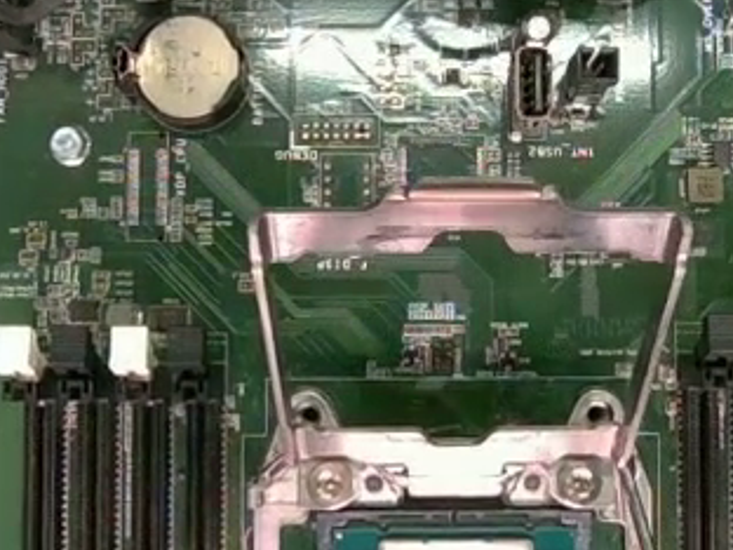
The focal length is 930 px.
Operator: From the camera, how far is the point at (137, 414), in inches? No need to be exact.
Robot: 7
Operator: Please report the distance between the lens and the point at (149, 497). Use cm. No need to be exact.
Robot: 18
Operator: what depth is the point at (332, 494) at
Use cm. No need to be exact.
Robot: 17
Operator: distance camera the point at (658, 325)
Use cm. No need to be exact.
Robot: 18
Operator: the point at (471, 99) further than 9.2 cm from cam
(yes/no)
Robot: Yes.
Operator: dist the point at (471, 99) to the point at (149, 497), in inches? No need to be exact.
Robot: 4
